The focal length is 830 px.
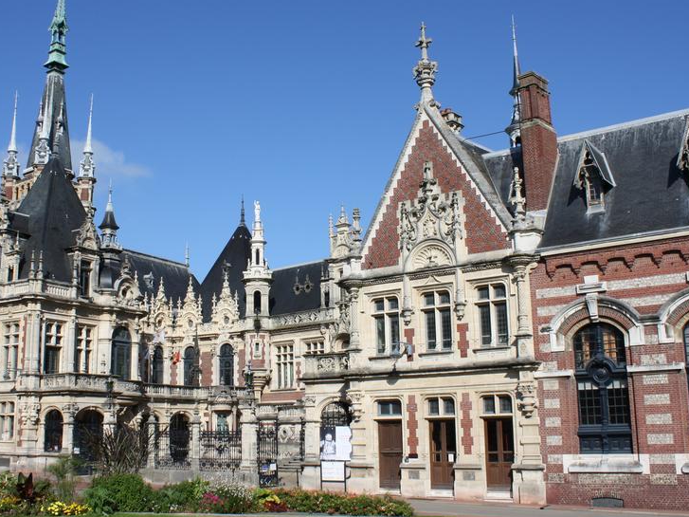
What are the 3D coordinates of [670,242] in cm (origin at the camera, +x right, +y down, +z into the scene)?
(988, -49, 2602)

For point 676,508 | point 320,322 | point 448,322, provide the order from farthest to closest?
point 320,322, point 448,322, point 676,508

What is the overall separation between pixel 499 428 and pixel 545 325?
384 centimetres

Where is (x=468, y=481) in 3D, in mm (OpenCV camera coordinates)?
(4202, 7573, 28634)

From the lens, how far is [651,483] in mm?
25338

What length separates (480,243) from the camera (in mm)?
30007

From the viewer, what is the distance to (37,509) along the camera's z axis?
2324 cm

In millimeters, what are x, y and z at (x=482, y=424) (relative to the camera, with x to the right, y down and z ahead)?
(4721, 5683, 28887)

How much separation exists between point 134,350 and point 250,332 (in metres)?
8.61

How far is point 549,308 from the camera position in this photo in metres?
28.0

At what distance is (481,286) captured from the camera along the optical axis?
97.6ft

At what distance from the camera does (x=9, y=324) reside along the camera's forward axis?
45.9m

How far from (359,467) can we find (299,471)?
8.45 ft

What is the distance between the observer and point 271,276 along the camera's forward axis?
5854 cm

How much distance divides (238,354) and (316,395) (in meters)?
24.2

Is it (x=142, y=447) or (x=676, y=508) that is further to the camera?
(x=142, y=447)

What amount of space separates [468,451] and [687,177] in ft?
37.7

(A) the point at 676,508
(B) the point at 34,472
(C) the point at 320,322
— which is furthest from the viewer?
(C) the point at 320,322

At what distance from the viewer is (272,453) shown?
1395 inches

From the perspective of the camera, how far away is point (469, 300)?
2995 centimetres

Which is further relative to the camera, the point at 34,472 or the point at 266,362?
the point at 266,362

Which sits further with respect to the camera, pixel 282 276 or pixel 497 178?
pixel 282 276

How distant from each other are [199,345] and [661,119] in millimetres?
37307
